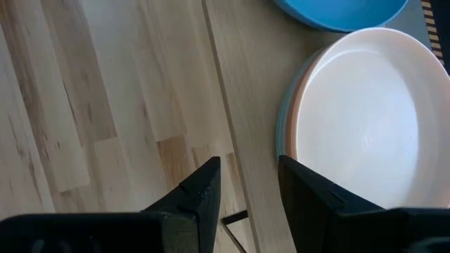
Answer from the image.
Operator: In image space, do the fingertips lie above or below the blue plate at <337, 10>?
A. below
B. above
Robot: A
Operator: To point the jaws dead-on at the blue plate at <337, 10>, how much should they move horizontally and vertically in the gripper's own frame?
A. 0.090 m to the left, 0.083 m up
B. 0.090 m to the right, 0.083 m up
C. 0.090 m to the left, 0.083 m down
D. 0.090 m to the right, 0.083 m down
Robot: B
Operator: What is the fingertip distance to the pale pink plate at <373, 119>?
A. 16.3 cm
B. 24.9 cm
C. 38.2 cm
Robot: A
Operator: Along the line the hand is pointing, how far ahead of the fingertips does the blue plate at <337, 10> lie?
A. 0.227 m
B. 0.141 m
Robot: B
